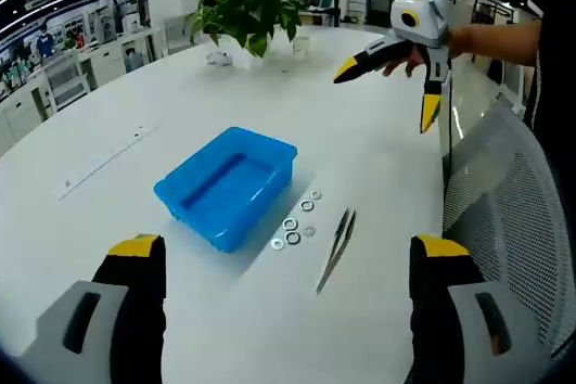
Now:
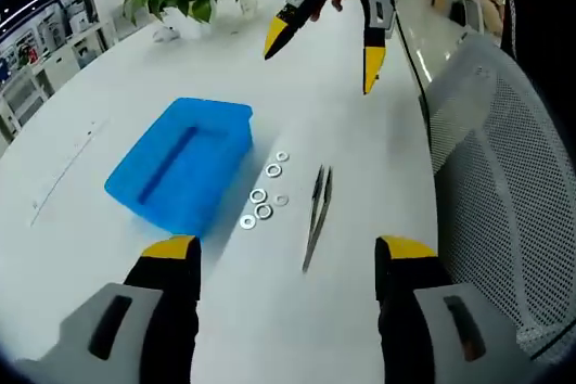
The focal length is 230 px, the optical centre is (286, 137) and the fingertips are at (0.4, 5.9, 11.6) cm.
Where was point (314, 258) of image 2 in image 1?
[328, 284]
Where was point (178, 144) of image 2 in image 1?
[225, 166]
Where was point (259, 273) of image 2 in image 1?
[279, 289]
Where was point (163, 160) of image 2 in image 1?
[209, 176]
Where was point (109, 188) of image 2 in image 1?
[157, 189]
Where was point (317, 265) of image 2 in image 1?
[329, 290]
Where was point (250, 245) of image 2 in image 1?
[275, 265]
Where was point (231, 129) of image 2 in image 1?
[276, 164]
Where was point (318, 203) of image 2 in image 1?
[339, 238]
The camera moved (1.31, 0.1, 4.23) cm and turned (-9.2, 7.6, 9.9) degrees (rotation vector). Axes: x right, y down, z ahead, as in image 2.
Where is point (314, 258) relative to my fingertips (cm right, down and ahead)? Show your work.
In image 1: (328, 284)
Lens distortion: too large to triangulate
Depth: about 18.8 cm
Right of the camera: about 2.5 cm
Down from the camera: about 11.1 cm
From the fingertips = (right, down, depth) - fingertips = (2.5, 11.1, 18.8) - (0.4, 5.9, 11.6) = (2.1, 5.2, 7.2) cm
Would the fingertips close on that exact spot? no
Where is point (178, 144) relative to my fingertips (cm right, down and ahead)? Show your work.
In image 1: (225, 166)
Lens distortion: too large to triangulate
Depth: about 29.6 cm
Right of the camera: about -15.1 cm
Down from the camera: about 1.0 cm
From the fingertips = (right, down, depth) - fingertips = (-15.1, 1.0, 29.6) - (0.4, 5.9, 11.6) = (-15.5, -4.9, 18.0) cm
Would the fingertips close on that exact spot? no
